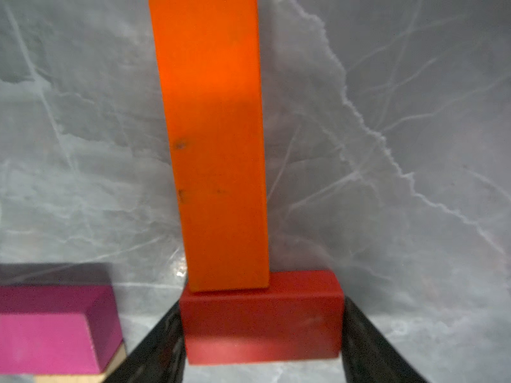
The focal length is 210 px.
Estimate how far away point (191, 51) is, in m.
0.06
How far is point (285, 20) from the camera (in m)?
0.07
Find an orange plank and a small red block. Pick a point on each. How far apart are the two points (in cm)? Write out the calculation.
Orange plank: pixel (216, 149), depth ≈ 6.6 cm
Small red block: pixel (261, 318), depth ≈ 8.0 cm
Gap in the image plane ≈ 5.8 cm
Depth gap = 8.0 - 6.6 = 1.4 cm
Distance = √(gap in the image plane² + depth gap²) = √(5.8² + 1.4²) = 6.0 cm
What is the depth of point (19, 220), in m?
0.09
